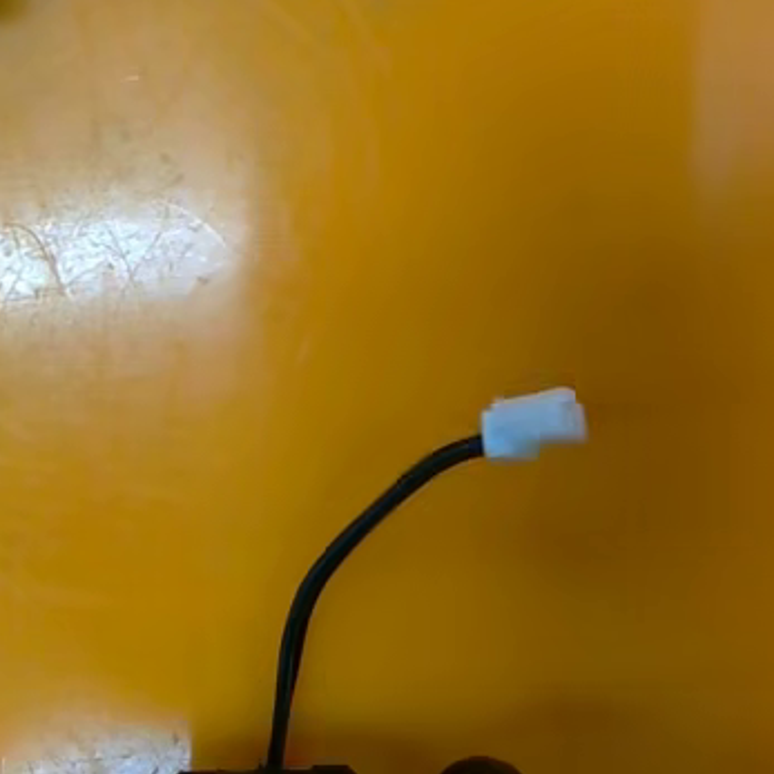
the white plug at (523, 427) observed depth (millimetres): 98
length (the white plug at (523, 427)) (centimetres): 1.2
